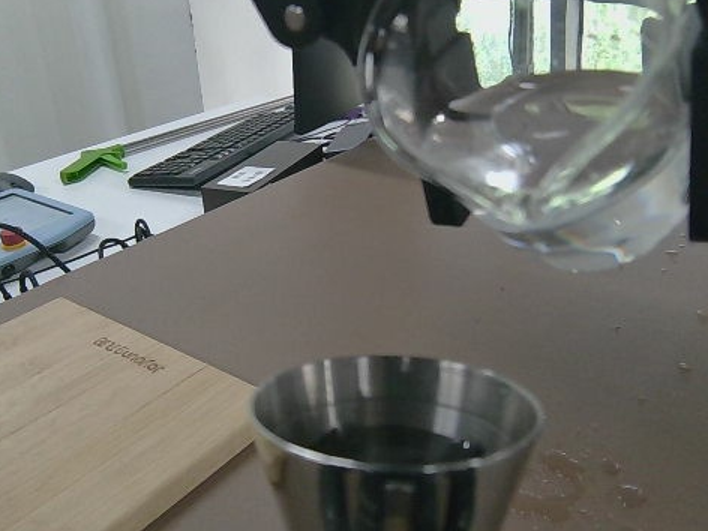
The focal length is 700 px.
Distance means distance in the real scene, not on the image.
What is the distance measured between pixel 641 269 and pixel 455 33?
538 millimetres

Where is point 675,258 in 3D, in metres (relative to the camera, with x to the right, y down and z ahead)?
(0.276, -0.006, 0.610)

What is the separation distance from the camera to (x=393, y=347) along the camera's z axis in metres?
0.501

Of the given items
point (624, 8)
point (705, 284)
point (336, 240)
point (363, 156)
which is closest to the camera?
point (624, 8)

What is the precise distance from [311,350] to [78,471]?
18.3cm

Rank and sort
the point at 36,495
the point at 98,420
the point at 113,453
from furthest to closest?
1. the point at 98,420
2. the point at 113,453
3. the point at 36,495

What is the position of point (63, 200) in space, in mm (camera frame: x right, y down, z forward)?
(-465, -105, 1101)

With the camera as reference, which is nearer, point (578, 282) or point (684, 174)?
point (684, 174)

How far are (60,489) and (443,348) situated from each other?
10.38 inches

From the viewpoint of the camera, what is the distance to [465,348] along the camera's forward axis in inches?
19.53

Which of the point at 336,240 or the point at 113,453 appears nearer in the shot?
the point at 113,453

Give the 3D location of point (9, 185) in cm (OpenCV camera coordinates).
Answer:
(-55.9, -13.1, 111.4)

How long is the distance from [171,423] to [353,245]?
300mm

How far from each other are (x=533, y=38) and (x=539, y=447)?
0.336 meters

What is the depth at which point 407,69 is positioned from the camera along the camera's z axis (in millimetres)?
114

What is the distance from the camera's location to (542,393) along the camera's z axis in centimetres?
44.7

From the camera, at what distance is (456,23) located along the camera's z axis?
108 mm

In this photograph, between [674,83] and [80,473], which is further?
[80,473]

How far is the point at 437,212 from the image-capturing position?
0.617 ft

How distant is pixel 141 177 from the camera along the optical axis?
3.765 ft

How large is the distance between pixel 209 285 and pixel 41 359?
0.162m

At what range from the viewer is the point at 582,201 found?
0.121 meters

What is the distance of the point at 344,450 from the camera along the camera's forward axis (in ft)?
0.405
